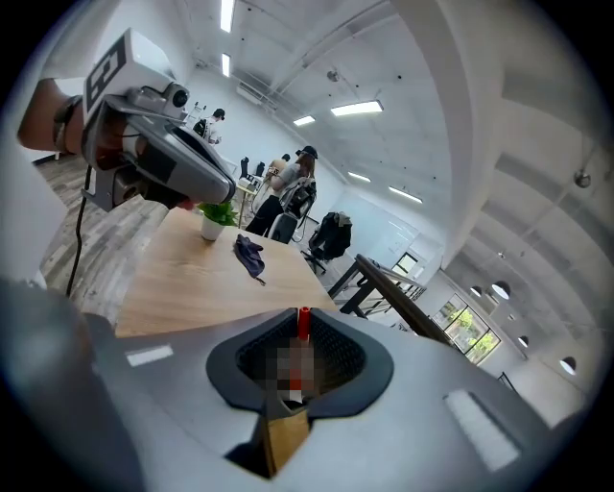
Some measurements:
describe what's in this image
A fisheye wrist-cam view of a bright office-like room, with a second handheld gripper device at left, a wooden table holding a potted plant and a dark cloth, people in the background, and a red stick-like object between the near gripper's jaws.
Depth estimate for the red pen at (304,323), please. Roughly is fine.
About 10 cm.
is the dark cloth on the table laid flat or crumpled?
crumpled
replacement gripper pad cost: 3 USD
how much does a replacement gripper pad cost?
A replacement gripper pad costs 3 USD.
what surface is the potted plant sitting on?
a light wooden table
What's the camera's distance to the point at (433,234)? Roughly is fine.
About 345 cm.
what is distance of the point at (387,119) to the camera
Roughly is fine.
About 230 cm.
